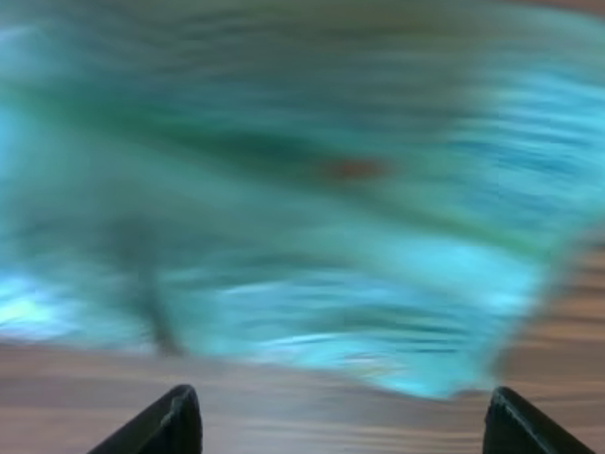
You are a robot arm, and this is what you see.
depth of point (76, 187) - 0.10m
real distance point (113, 335) to point (589, 317) - 0.11m
point (343, 449) depth (from camera) - 0.15m
